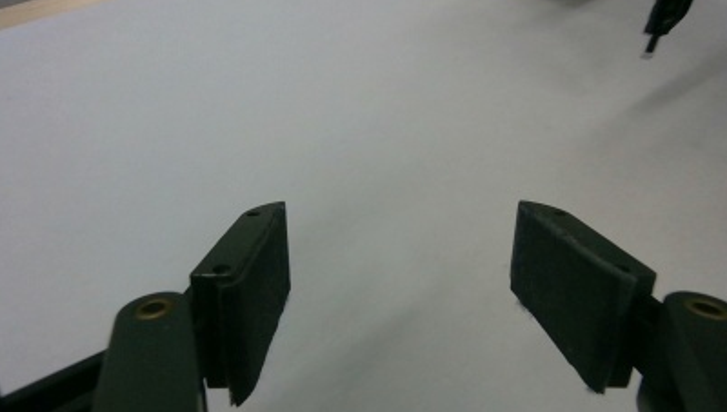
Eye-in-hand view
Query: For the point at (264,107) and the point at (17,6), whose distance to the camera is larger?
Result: the point at (17,6)
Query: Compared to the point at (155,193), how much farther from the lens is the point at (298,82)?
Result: 2.0 inches
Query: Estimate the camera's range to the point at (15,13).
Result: 13.5 inches
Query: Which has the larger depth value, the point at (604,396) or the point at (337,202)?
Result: the point at (337,202)
